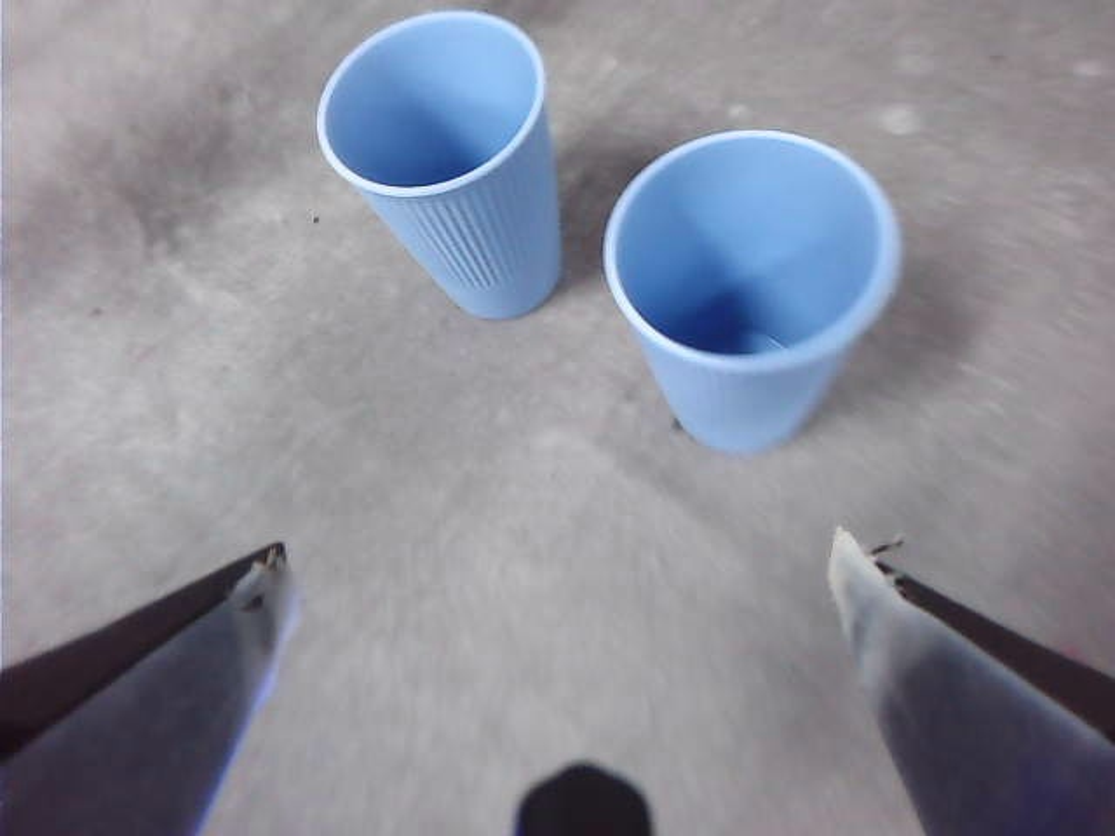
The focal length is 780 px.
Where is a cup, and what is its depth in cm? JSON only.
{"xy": [431, 114], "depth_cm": 31.7}
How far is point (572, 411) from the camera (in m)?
0.336
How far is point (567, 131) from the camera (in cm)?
39.6
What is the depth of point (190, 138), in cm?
44.1
